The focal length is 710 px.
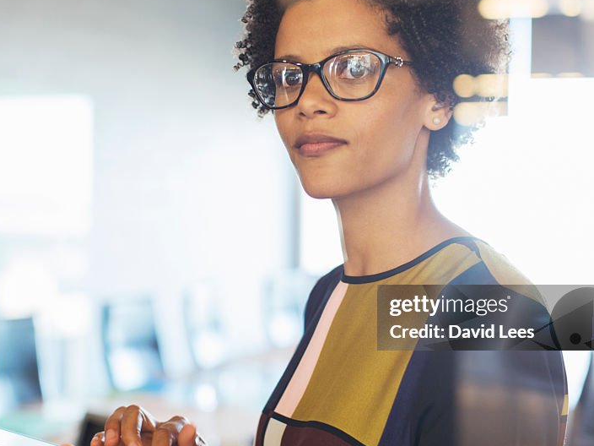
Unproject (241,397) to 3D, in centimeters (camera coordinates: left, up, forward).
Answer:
(10, -30, 125)

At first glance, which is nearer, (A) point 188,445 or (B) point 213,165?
(A) point 188,445

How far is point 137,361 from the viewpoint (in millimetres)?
1471

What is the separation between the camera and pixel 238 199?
1.14 m

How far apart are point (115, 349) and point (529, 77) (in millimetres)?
985

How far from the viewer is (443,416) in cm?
80

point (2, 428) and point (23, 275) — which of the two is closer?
point (2, 428)

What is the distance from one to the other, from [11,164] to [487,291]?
82cm

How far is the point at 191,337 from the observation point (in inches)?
53.6

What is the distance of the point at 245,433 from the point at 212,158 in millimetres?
705

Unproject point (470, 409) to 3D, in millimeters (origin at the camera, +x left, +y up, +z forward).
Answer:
(-199, -213, 820)

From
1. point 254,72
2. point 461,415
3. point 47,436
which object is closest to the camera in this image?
point 461,415

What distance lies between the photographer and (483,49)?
2.99ft

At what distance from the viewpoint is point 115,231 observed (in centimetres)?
142

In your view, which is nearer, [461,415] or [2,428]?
[461,415]

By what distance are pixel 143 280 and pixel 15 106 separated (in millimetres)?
467

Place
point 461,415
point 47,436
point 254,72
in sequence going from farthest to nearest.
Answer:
point 47,436
point 254,72
point 461,415

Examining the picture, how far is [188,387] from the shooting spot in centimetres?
142

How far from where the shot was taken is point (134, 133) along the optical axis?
4.48 ft

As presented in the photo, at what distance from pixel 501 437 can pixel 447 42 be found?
1.56 ft

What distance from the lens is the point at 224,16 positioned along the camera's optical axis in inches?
42.2

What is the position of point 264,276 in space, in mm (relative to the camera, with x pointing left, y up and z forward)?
(52, -85, 1136)

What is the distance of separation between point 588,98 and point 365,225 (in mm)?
322
